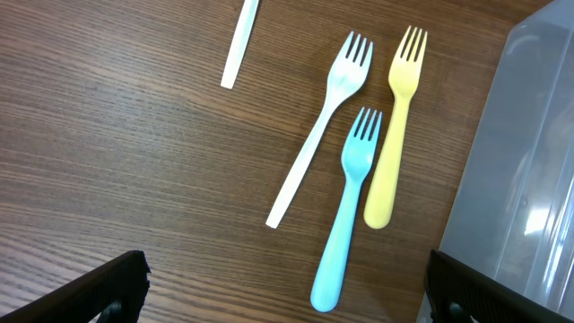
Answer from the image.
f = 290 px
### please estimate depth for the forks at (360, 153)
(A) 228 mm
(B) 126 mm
(A) 228 mm

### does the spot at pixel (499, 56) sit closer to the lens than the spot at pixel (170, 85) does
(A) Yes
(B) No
(B) No

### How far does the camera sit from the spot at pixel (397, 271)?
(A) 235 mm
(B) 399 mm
(A) 235 mm

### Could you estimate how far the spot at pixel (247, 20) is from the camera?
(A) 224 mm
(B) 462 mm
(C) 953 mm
(A) 224 mm

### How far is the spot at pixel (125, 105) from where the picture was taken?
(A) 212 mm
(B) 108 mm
(A) 212 mm

